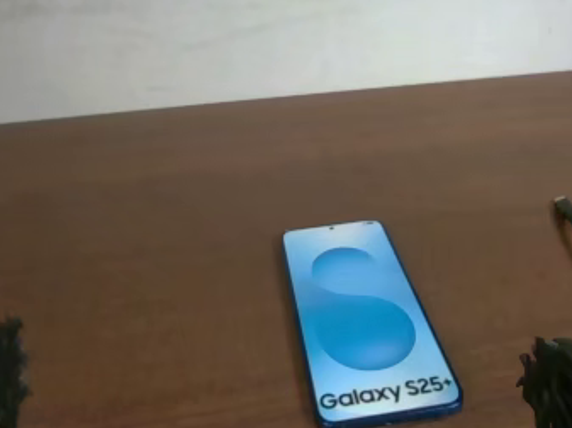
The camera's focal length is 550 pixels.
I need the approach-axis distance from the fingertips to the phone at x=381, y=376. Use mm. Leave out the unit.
145
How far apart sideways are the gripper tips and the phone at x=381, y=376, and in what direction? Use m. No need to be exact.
right 0.05
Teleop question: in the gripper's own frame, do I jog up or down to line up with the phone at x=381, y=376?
down
